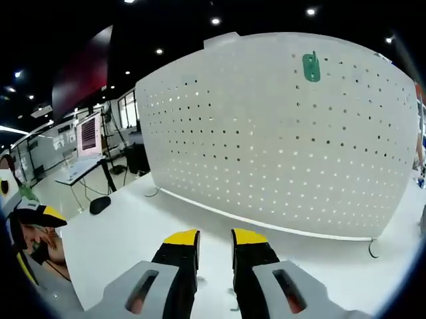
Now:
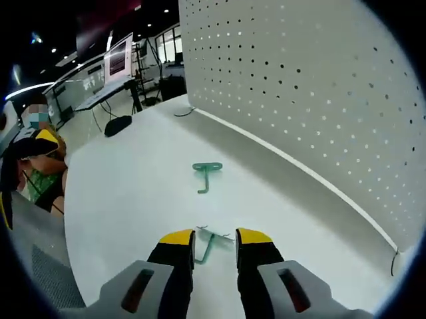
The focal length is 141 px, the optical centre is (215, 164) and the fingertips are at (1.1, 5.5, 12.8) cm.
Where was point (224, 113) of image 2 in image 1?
[187, 192]
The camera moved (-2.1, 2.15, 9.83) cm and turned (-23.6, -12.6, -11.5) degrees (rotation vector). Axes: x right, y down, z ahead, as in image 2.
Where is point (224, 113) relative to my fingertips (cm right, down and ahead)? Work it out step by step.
Same point in image 1: (187, 192)
Lens distortion: too large to triangulate
Depth by eye ~ 29.9 cm
Right of the camera ~ 2.1 cm
Down from the camera ~ -11.3 cm
From the fingertips = (right, down, depth) - fingertips = (2.1, -11.3, 29.9) - (1.1, 5.5, 12.8) = (1.0, -16.8, 17.1) cm
Is that point where the fingertips would close? no
